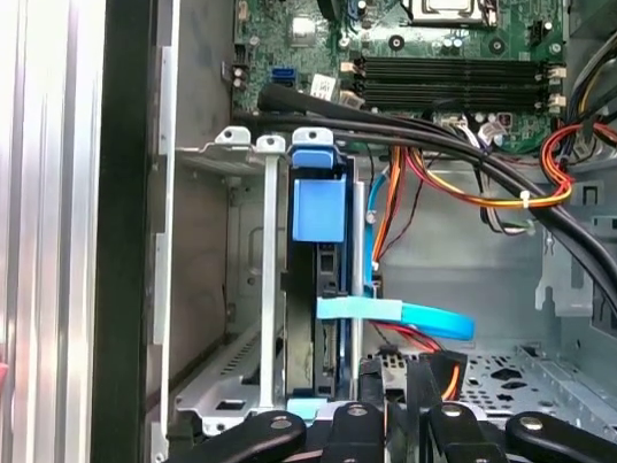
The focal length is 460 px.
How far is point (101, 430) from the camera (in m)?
0.175
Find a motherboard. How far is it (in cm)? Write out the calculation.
Pixel: (382, 16)
Edge pixels: (234, 36), (563, 36)
Apparent size = 563 − 234 = 329 px
Actual size ≈ 24.9 cm
Distance from the camera = focal length × actual size ÷ apparent size = 460 × 24.9 ÷ 329 = 34.8 cm
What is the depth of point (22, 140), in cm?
34.7
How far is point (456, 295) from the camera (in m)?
0.353
